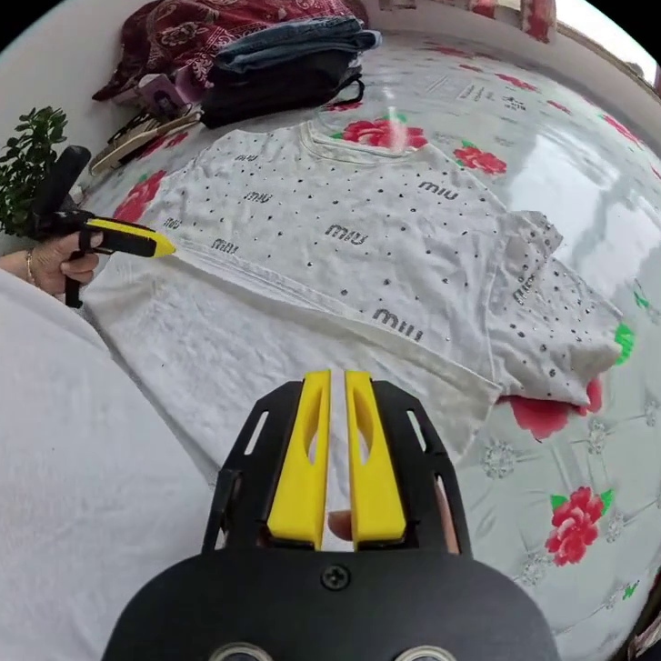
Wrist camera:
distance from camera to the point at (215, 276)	306 mm
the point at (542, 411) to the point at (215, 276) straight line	388 mm
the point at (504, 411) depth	189 mm
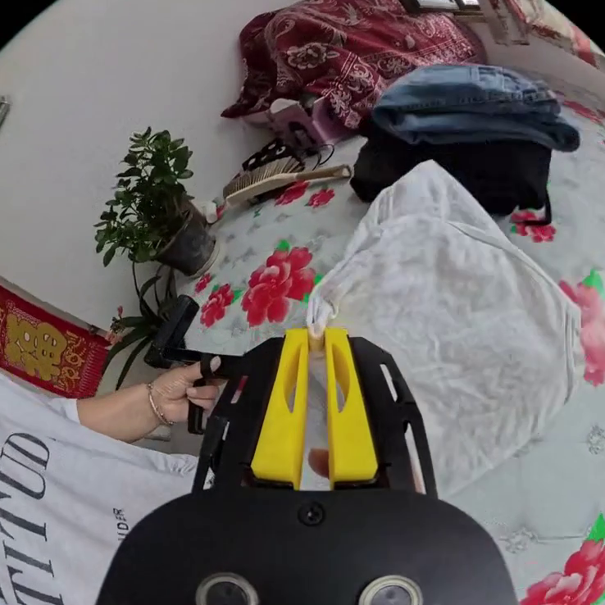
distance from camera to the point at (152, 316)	994 mm
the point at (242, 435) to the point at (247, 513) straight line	27 mm
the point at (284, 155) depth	735 mm
